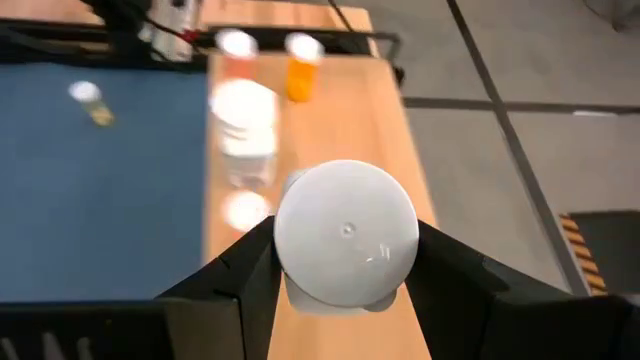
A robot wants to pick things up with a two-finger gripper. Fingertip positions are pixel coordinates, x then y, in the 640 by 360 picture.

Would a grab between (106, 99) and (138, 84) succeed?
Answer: No

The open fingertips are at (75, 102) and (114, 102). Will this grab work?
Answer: Yes

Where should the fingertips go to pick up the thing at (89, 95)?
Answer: [[76, 113], [111, 98]]

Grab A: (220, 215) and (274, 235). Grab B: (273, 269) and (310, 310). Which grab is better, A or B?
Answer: A

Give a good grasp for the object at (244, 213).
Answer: [[210, 221], [285, 226]]

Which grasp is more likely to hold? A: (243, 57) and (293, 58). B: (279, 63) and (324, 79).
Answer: B

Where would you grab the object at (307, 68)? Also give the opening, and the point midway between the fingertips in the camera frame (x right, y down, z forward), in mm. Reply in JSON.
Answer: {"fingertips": [[276, 67], [327, 75]], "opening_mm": 48, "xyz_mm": [-15, -100, 307]}

